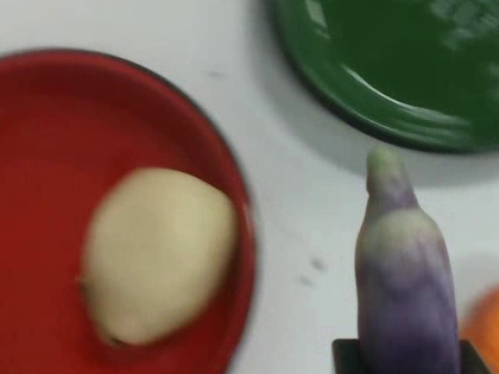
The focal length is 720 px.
(1) If this photo were mirrored left-to-right, would the eggplant then appear to the right of the yellow fruit at (156, 268)?
Solution: no
(2) If motion from the yellow fruit at (156, 268)'s position to the eggplant's position continued one more equal step, would it end up to the left or right of the eggplant?
Solution: right
(3) Suppose a depth-based mist overlay is applied to the picture. Which of the eggplant or the yellow fruit at (156, 268) would be hidden less by the mist?
Solution: the eggplant
(4) Which of the yellow fruit at (156, 268) or the eggplant could the wrist camera touch with a shorter straight move?
Solution: the eggplant
